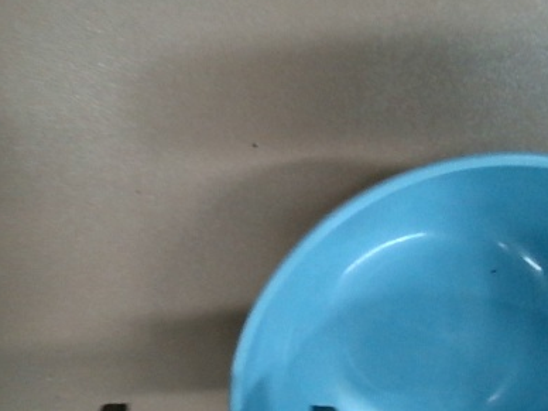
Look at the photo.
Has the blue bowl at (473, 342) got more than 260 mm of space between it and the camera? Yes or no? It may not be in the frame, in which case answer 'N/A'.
No.
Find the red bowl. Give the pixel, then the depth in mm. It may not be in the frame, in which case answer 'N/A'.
N/A
